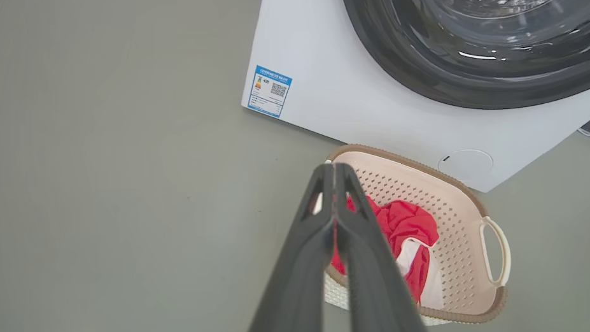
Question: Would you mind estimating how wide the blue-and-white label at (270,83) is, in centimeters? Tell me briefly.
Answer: The blue-and-white label at (270,83) has a width of 6.8 cm.

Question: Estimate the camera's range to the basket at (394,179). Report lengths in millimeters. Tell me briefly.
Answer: The depth of the basket at (394,179) is 565 mm.

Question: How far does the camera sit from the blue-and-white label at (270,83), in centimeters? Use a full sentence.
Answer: From where the picture was taken, the blue-and-white label at (270,83) is about 59.4 cm away.

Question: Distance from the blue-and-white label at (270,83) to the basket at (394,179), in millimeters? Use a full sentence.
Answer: The blue-and-white label at (270,83) lies at a distance from the basket at (394,179) of about 295 mm.

